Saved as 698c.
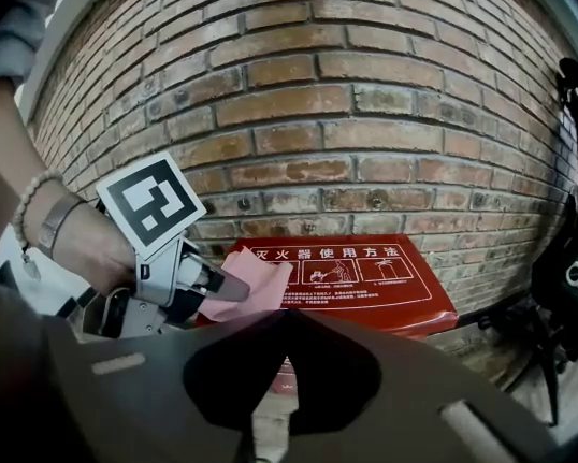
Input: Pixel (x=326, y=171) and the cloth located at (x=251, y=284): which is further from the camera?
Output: pixel (x=326, y=171)
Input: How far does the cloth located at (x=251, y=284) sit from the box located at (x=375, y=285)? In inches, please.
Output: 6.9
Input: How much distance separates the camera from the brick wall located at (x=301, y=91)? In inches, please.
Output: 8.7
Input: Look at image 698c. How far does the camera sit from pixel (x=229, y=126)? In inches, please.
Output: 10.1
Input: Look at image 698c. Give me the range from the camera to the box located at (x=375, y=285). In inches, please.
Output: 8.2
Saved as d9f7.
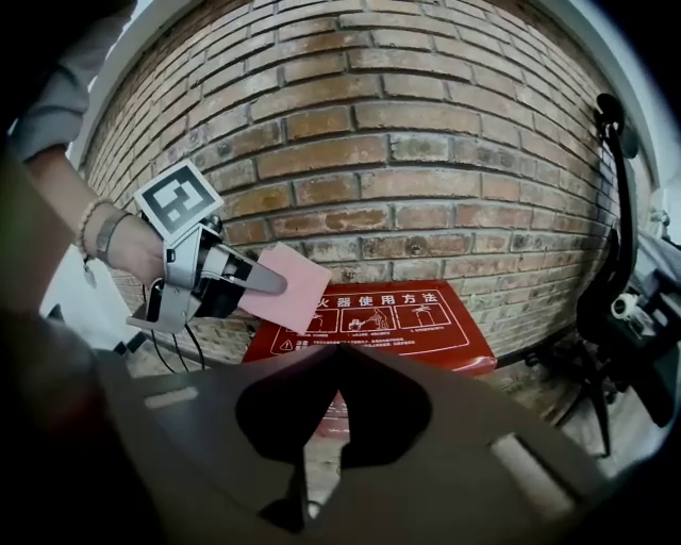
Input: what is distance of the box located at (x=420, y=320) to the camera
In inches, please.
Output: 9.0
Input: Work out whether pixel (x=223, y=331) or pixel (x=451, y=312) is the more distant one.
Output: pixel (x=223, y=331)
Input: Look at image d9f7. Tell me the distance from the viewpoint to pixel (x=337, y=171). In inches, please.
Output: 10.1
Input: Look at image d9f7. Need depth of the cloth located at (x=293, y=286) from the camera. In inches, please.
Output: 8.7
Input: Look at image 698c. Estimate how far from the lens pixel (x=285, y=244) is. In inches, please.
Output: 12.2
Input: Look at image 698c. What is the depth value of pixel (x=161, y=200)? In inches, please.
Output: 4.1
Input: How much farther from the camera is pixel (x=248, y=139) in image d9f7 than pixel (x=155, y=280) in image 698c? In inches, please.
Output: 5.4
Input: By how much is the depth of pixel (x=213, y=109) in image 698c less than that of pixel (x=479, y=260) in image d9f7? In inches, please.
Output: 2.5
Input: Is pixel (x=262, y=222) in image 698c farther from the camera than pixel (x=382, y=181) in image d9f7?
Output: Yes.
